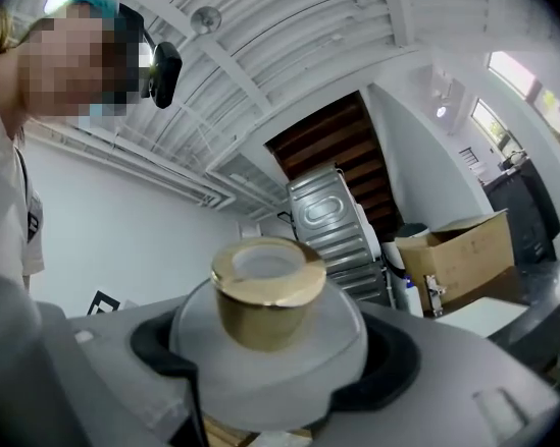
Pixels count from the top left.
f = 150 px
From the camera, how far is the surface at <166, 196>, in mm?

1845 millimeters from the camera.

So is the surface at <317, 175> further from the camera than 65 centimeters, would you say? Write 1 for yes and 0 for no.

1

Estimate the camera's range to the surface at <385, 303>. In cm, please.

82.6 centimeters, roughly.

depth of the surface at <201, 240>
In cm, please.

About 207.5 centimeters from the camera.

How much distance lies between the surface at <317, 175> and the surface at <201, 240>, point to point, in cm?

Somewhere around 180.2 centimeters.

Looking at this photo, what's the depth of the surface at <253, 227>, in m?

That's 3.322 meters.

